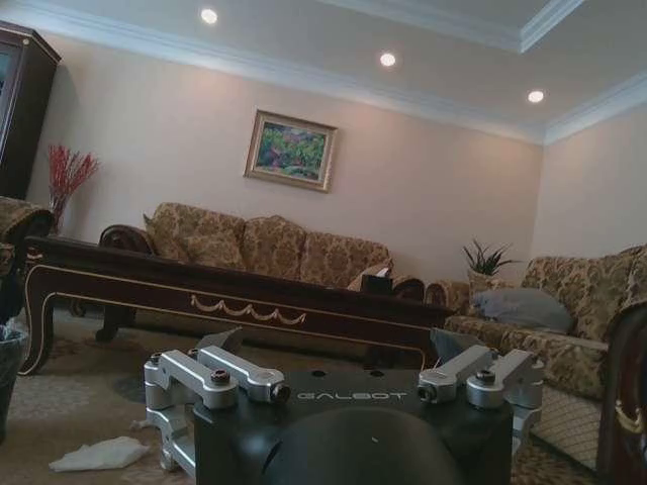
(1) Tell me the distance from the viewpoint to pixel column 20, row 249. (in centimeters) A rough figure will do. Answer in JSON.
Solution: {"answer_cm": 202}
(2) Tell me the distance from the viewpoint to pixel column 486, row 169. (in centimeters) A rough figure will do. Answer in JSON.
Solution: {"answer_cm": 399}
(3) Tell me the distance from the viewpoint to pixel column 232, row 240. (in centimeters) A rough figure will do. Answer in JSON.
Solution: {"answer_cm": 322}
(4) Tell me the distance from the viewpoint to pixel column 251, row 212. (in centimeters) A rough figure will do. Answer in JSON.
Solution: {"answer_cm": 363}
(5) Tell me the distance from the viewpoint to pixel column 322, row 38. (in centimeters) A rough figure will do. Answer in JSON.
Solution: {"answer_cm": 329}
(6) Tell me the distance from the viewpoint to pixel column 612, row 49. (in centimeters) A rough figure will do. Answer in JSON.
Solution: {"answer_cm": 282}
